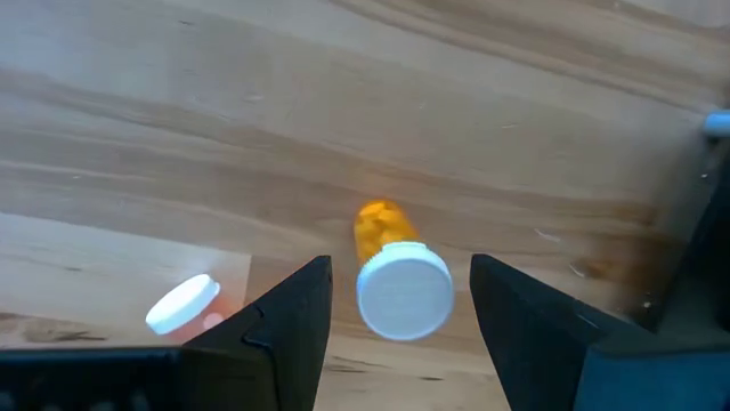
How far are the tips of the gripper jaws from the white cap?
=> around 1.4 cm
